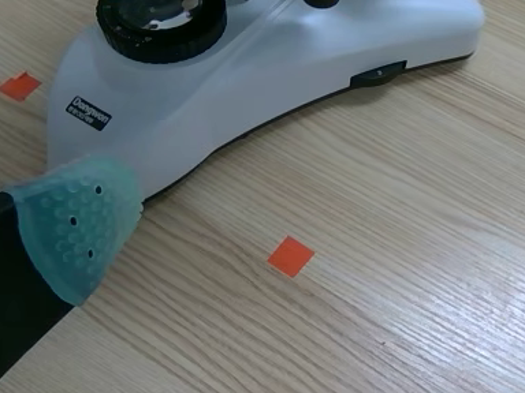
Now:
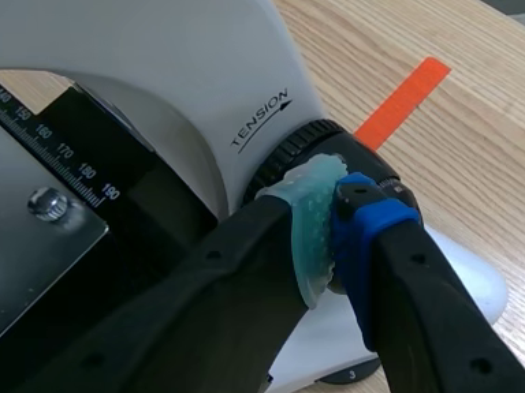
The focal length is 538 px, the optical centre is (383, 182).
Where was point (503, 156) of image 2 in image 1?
out of view
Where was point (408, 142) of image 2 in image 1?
out of view
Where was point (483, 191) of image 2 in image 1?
out of view
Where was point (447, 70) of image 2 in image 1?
out of view
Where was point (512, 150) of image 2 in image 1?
out of view
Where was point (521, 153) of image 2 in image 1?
out of view
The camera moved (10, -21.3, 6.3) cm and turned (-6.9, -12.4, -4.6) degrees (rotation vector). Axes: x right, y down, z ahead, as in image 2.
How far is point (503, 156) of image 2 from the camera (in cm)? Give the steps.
In image 1: out of view, so can't triangulate
Depth ≈ 35.8 cm
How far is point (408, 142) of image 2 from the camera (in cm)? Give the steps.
In image 1: out of view, so can't triangulate
Depth ≈ 36.5 cm
